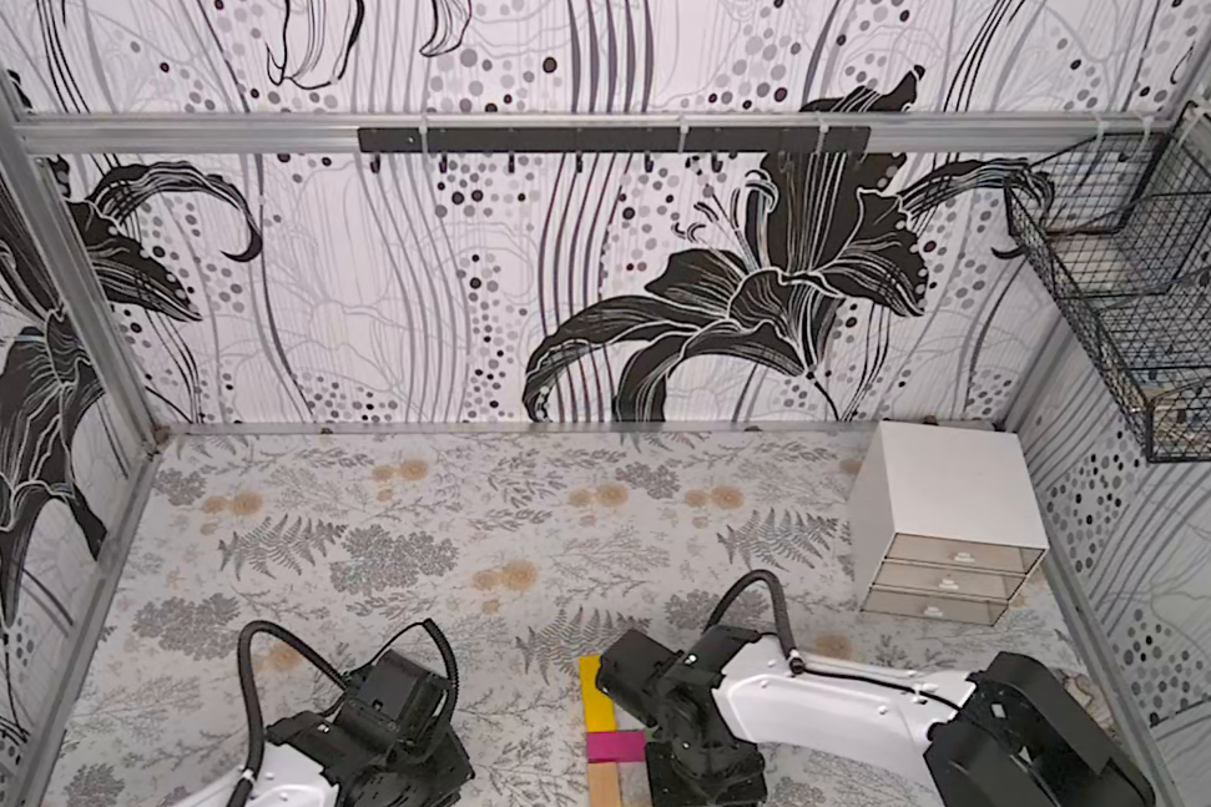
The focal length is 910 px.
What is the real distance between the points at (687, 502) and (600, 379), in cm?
20.7
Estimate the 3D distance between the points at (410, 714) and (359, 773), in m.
0.084
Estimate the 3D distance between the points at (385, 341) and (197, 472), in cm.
30.2
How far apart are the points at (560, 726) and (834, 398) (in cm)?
61.1
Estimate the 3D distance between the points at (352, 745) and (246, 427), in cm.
74.3
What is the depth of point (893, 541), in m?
0.953
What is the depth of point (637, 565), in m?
1.092
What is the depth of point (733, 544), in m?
1.112
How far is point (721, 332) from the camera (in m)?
1.166
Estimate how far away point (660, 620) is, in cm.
104.8
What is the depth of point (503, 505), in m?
1.155
